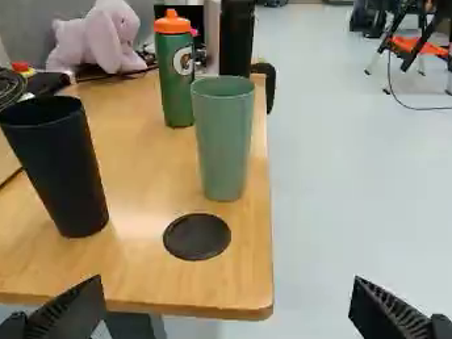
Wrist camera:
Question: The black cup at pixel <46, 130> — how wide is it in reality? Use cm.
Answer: Approx. 8 cm

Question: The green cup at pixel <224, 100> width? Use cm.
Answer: Approx. 7 cm

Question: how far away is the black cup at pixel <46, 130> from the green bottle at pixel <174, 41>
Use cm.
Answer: Approx. 37 cm

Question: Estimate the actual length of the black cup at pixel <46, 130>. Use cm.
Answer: Approx. 18 cm

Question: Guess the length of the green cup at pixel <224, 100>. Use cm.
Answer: Approx. 18 cm

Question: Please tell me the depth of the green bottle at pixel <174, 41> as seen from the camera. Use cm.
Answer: Approx. 59 cm

